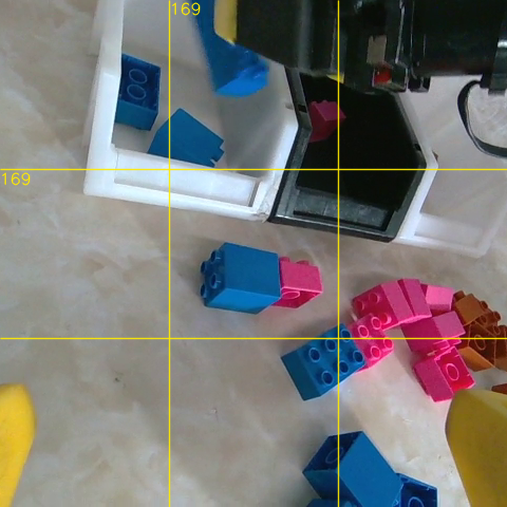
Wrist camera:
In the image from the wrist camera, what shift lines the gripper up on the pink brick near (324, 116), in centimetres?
right 7 centimetres, then up 2 centimetres
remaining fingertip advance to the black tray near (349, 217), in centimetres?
23 centimetres
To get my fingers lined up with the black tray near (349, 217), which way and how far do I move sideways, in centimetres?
right 8 centimetres
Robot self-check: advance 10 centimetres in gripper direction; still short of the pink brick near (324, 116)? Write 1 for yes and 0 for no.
1
